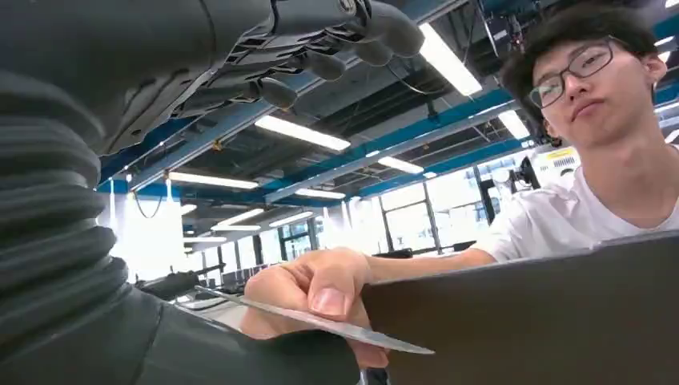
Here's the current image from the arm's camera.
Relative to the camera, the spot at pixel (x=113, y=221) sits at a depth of 145 inches.
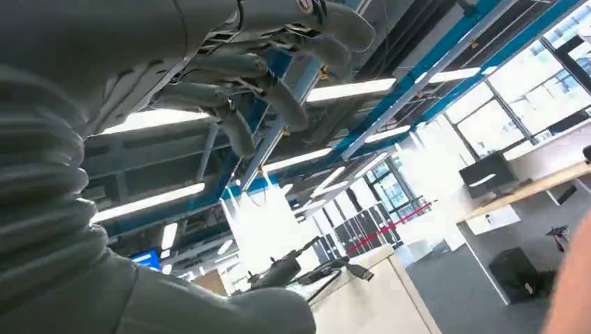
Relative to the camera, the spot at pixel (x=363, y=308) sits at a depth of 16 inches.
